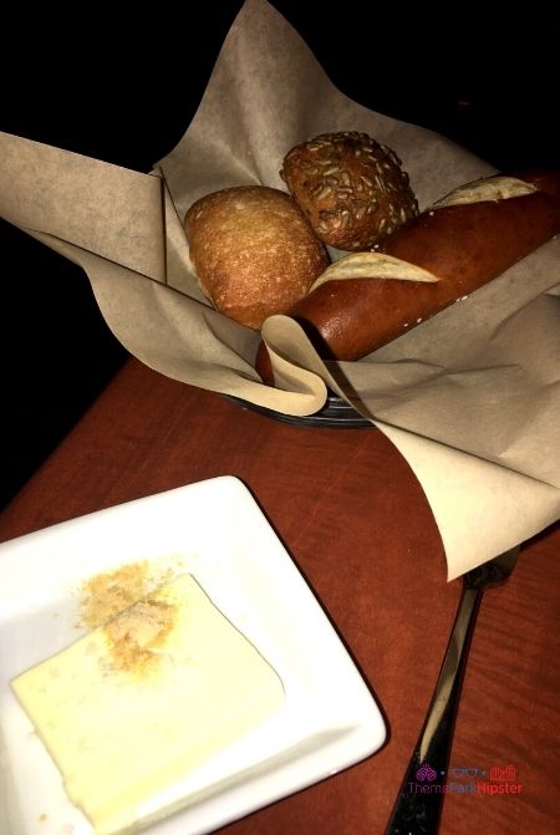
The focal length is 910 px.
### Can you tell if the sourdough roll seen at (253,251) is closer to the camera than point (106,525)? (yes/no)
No.

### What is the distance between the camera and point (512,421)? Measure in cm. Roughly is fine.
Approx. 37 cm.

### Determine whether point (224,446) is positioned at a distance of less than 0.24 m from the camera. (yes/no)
No.

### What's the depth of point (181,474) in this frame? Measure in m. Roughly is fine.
Approx. 0.41 m.

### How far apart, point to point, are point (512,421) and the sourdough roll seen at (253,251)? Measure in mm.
Approx. 173 mm.

